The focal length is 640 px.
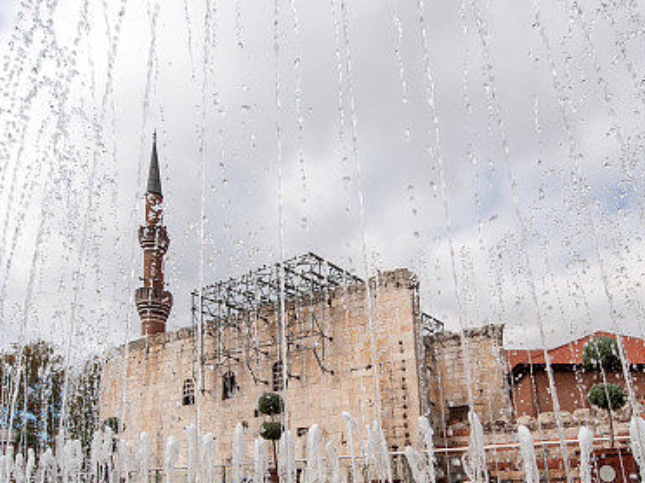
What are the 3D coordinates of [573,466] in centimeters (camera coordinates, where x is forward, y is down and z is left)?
(1605, 585, -650)

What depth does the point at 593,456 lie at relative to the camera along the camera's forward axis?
45.5ft

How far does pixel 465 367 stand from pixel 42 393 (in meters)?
28.8

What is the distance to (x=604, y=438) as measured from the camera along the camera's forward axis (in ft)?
52.7

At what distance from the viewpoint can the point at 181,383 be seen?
2899cm

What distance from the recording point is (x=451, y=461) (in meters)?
21.5

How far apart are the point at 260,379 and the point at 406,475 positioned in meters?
7.44

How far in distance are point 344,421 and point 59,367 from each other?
24.7m

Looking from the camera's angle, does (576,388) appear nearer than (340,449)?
No

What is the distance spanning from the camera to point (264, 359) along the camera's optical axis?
2604cm

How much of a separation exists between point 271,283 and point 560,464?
13.3 metres

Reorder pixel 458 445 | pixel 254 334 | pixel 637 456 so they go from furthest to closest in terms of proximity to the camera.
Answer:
pixel 254 334
pixel 458 445
pixel 637 456

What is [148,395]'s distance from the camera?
99.4ft

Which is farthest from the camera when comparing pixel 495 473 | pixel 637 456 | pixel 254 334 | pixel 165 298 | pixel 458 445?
pixel 165 298

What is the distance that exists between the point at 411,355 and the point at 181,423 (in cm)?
1219

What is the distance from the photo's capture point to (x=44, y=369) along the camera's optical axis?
4023 cm

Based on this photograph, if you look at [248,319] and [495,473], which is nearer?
[495,473]

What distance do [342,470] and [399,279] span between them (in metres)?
7.17

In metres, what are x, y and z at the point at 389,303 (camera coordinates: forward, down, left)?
(22.65, 2.27, -2.44)

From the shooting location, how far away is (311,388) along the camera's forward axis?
24.3 meters

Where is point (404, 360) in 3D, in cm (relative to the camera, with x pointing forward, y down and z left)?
(2175, 414, -288)

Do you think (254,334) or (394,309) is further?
(254,334)

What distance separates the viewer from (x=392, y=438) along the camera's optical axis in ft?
69.8
